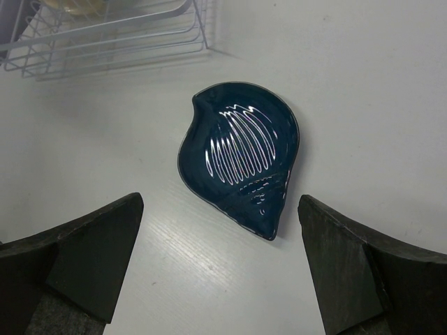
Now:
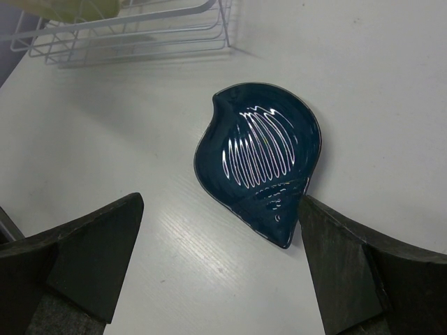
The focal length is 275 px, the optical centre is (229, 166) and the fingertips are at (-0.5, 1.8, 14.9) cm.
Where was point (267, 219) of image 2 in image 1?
[252, 213]
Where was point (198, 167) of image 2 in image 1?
[181, 167]
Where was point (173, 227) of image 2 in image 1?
[161, 229]
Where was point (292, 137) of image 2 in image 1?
[271, 132]
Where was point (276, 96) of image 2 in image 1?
[254, 94]
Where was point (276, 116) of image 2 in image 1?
[255, 113]
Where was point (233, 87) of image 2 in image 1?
[212, 87]
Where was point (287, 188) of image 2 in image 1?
[270, 182]
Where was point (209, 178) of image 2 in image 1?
[194, 177]
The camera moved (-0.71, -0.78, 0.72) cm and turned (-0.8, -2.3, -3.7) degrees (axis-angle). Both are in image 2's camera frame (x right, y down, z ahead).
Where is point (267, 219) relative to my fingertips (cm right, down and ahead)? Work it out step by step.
In image 1: (252, 213)
Lens distortion: small
Without the rotation = (252, 213) rotated by (0.8, 2.3, 3.7) degrees = (260, 211)
Shift in y = 211 - 219 = -8 px, too small to triangulate
Estimated depth ~ 31.2 cm
Right of the camera = (x - centre x) * depth / focal length = (267 - 229) * 31.2 / 275 = 4.3 cm
Down from the camera = (y - centre y) * depth / focal length = (219 - 166) * 31.2 / 275 = 6.0 cm
From the fingertips = (right, down, depth) - fingertips = (4.3, 6.0, 31.2) - (-0.5, 1.8, 14.9) = (4.8, 4.2, 16.3) cm
Would the fingertips close on that exact spot? no
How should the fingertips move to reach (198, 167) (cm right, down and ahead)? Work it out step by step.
In image 1: (181, 167)
Lens distortion: small
Without the rotation = (181, 167) rotated by (0.8, 2.3, 3.7) degrees = (192, 160)
Shift in y = 160 - 167 = -7 px, too small to triangulate
Estimated depth ~ 35.0 cm
Right of the camera = (x - centre x) * depth / focal length = (198 - 229) * 35.0 / 275 = -3.9 cm
Down from the camera = (y - centre y) * depth / focal length = (167 - 166) * 35.0 / 275 = 0.1 cm
From the fingertips = (right, down, depth) - fingertips = (-3.9, 0.1, 35.0) - (-0.5, 1.8, 14.9) = (-3.4, -1.7, 20.1) cm
Would the fingertips close on that exact spot? no
